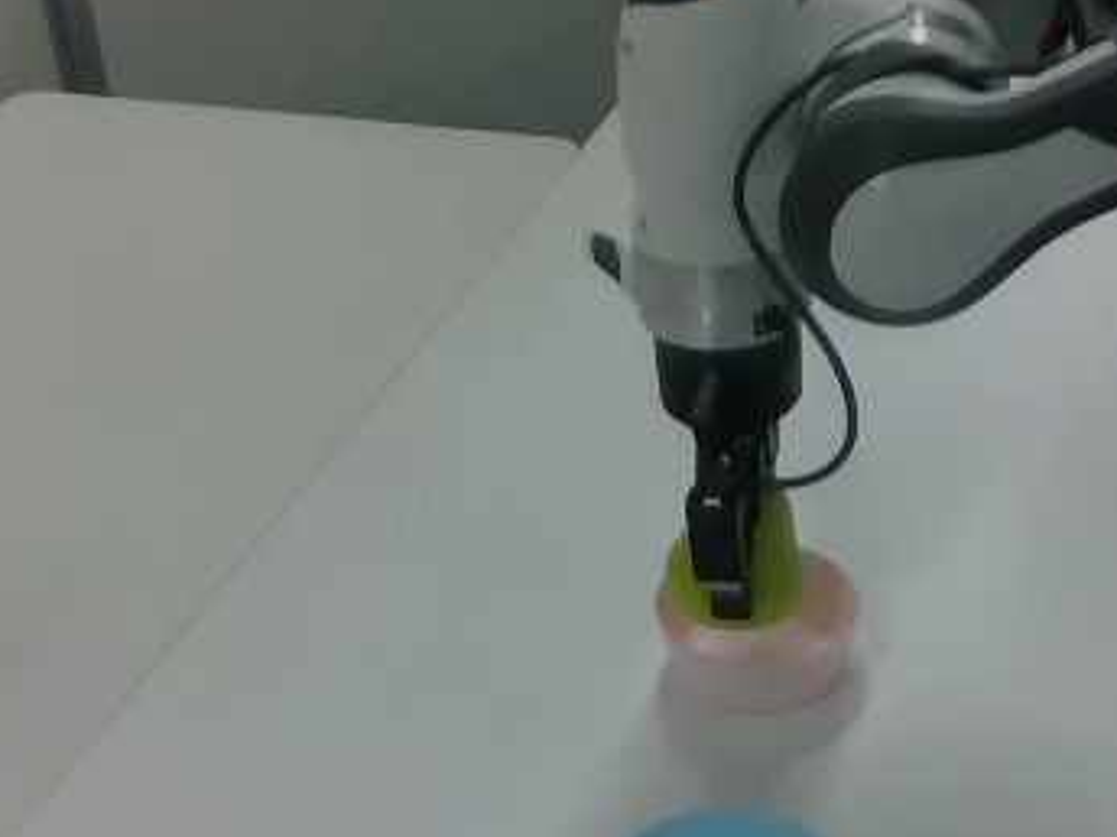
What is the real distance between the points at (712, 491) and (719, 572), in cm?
4.9
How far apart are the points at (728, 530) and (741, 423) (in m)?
0.054
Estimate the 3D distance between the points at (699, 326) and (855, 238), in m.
0.148
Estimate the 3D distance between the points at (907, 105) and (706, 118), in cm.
10.4
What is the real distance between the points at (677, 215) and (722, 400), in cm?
10.4
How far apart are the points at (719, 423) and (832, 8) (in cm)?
21.3
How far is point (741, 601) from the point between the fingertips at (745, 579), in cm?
4.3
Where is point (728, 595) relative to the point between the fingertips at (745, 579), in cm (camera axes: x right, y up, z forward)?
-1.4, -0.9, -4.8
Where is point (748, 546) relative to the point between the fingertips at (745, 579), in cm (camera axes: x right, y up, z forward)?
-0.5, 1.6, -6.6
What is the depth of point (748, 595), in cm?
105.2
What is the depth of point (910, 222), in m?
0.797
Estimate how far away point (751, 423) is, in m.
0.984
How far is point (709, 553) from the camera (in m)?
1.004
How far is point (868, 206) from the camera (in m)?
0.798
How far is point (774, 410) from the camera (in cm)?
98.5
